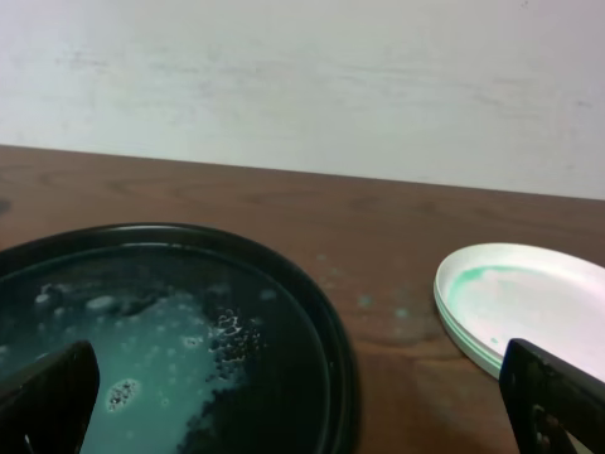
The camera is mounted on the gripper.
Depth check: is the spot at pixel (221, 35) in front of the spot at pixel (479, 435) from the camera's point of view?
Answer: nope
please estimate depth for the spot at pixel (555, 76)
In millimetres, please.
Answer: 514 millimeters
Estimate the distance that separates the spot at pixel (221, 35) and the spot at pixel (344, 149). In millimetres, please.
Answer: 226 millimeters
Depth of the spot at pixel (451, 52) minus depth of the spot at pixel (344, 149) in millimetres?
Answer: -78 millimeters
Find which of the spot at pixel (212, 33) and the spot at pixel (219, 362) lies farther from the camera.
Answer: the spot at pixel (212, 33)
